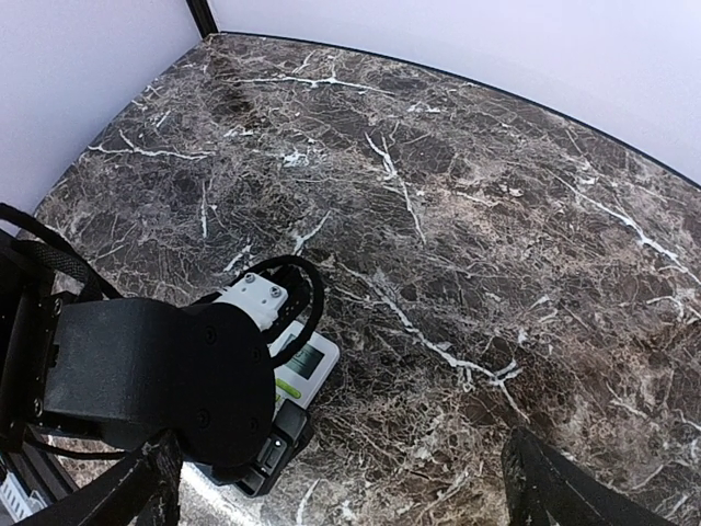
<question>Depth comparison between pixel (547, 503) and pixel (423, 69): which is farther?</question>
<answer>Pixel (423, 69)</answer>
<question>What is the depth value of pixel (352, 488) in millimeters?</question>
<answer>Approx. 274 mm</answer>
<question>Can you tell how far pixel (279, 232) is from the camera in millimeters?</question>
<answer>Approx. 396 mm</answer>
